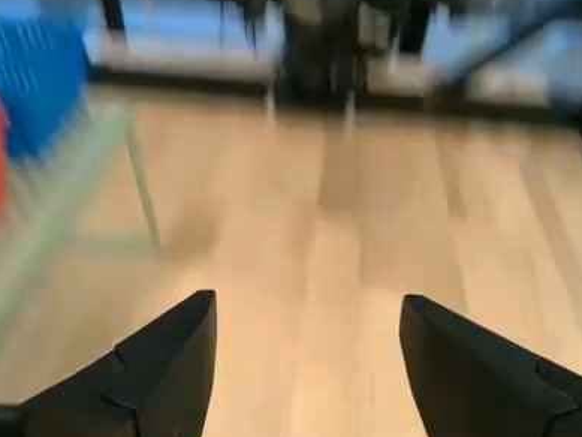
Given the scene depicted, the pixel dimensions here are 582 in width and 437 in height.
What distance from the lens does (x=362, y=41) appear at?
0.454 metres

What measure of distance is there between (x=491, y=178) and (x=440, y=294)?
0.189 metres

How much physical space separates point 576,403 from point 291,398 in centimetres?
31.2

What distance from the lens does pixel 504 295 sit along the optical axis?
0.435m

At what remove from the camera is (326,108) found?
634 millimetres

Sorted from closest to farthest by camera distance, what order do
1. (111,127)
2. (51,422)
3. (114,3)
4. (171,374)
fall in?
(51,422)
(171,374)
(111,127)
(114,3)

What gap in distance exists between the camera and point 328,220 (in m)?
0.494

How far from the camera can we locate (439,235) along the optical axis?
485mm

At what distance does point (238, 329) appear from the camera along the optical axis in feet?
1.290

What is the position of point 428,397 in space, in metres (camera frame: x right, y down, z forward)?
(0.026, 0.034, 0.092)

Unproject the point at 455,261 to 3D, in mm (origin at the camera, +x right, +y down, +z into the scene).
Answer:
(153, 40, 462)

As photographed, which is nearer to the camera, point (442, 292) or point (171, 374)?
point (171, 374)

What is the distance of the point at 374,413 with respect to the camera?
34.9 centimetres

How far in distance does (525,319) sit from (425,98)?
32.4 centimetres

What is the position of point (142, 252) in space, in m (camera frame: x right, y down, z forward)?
(-0.141, 0.032, 0.451)

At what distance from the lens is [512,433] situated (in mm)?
68

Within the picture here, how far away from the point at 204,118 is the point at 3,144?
37.8cm

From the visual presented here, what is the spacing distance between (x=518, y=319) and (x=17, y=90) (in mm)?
411

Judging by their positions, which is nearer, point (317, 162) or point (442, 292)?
point (442, 292)

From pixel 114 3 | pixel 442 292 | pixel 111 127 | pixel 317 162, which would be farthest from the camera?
pixel 114 3

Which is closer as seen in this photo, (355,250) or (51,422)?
(51,422)

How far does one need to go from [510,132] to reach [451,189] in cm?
15.6

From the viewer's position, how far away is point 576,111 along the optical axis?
621 millimetres
